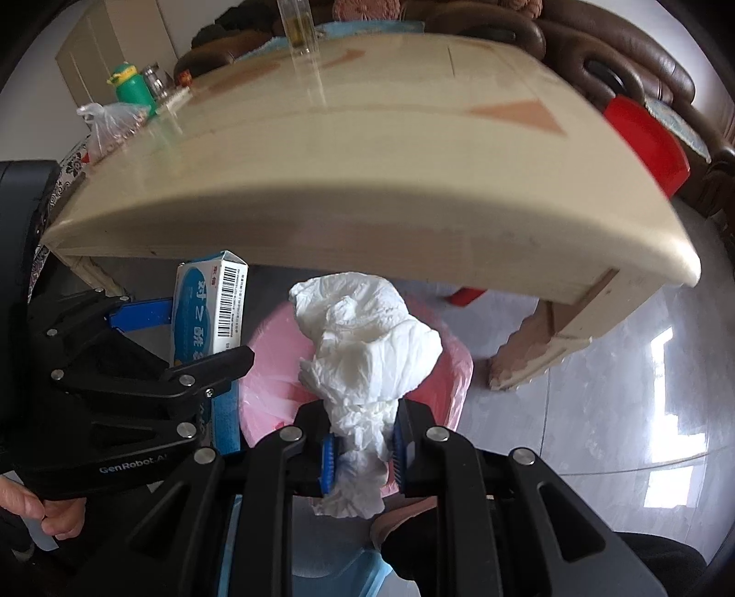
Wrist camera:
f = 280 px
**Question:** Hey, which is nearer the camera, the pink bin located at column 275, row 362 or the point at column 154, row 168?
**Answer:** point at column 154, row 168

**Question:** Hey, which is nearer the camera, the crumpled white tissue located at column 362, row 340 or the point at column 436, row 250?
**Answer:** crumpled white tissue located at column 362, row 340

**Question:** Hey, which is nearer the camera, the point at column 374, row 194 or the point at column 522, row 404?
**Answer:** point at column 374, row 194

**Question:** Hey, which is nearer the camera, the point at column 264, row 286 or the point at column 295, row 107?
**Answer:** point at column 295, row 107

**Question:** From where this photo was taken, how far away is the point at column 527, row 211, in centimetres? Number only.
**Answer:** 13.5

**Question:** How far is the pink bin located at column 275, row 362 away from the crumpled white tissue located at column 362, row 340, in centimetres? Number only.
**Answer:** 30.1

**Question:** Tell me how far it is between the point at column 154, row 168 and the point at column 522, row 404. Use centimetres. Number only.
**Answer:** 72.6

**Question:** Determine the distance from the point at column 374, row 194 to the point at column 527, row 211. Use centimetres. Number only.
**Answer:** 8.9

